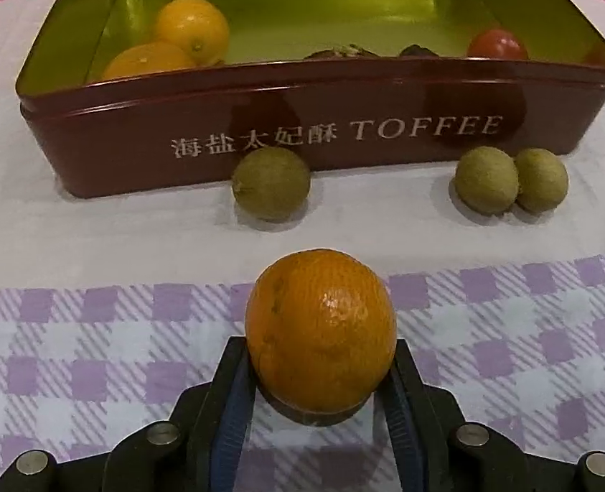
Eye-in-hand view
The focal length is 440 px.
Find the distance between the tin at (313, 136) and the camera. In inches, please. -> ~5.8 inches
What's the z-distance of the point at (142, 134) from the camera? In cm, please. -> ~13.4 centimetres
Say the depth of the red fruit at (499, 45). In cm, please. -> ~16.9 centimetres
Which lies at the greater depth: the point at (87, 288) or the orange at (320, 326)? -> the point at (87, 288)
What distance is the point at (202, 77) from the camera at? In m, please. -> ~0.120 metres
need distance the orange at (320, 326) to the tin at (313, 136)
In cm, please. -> ~7.4 centimetres
